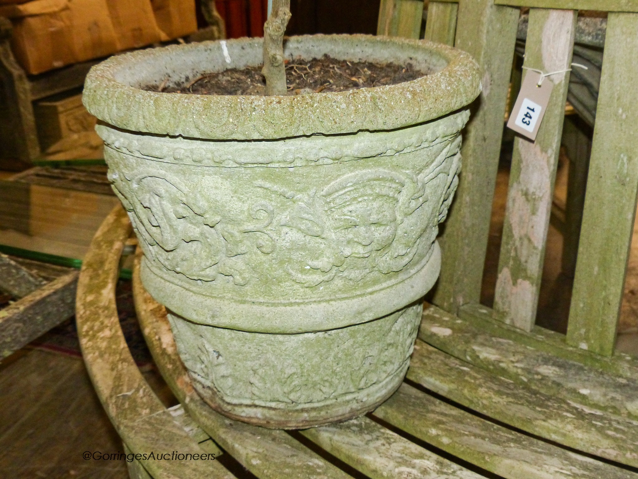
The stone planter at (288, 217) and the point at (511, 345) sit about 442 millimeters from each other.
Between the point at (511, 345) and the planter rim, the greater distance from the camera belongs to the point at (511, 345).
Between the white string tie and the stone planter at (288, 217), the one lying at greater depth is the white string tie.
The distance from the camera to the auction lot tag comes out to 1241 millimeters.
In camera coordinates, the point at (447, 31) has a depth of 1350 millimeters.
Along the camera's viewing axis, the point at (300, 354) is 1123 millimeters out.
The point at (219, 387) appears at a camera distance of 1171 millimeters.
